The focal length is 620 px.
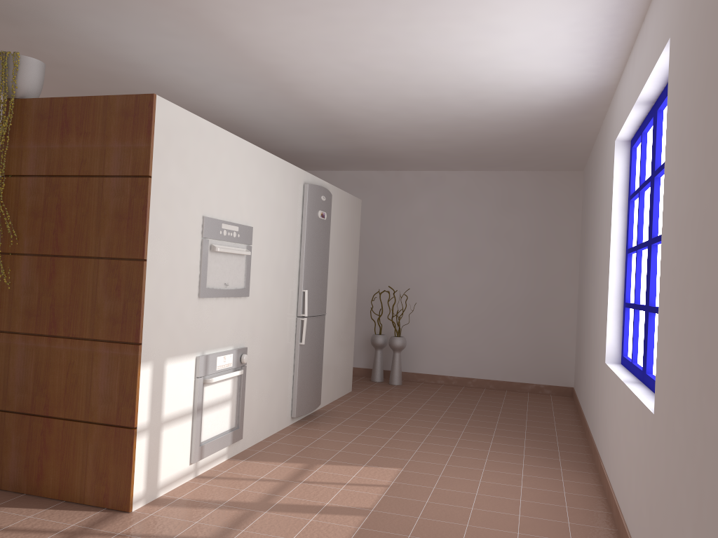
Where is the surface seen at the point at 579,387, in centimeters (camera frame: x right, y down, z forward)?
(214, 115, 604)

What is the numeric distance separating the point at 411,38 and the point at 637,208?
5.94 feet

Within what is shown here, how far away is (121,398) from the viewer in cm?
297

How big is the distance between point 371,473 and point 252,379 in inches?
40.1

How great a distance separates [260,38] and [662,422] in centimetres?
280

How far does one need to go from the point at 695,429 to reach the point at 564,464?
2585mm

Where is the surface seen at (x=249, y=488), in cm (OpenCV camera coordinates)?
(-59, 119, 336)

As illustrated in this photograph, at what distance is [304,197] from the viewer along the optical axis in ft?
16.0

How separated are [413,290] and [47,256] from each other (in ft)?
15.7

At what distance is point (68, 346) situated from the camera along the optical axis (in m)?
3.06

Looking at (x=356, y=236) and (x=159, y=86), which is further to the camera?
(x=356, y=236)

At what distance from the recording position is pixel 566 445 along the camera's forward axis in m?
4.67

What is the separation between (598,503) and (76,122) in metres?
3.40

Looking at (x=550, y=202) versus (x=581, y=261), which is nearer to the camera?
(x=581, y=261)

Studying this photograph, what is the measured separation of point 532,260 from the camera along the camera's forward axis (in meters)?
7.02

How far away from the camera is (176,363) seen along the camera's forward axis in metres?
3.26

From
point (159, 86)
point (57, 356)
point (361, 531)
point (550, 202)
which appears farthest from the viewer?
point (550, 202)

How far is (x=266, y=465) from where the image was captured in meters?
3.79

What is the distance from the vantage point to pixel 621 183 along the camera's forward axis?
157 inches

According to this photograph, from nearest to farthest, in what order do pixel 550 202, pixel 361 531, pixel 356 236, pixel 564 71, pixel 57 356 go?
pixel 361 531 < pixel 57 356 < pixel 564 71 < pixel 356 236 < pixel 550 202

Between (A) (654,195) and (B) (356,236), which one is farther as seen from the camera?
(B) (356,236)

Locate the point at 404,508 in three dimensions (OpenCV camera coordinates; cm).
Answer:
(23, 123, 319)

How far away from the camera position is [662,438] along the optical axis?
2.16 m
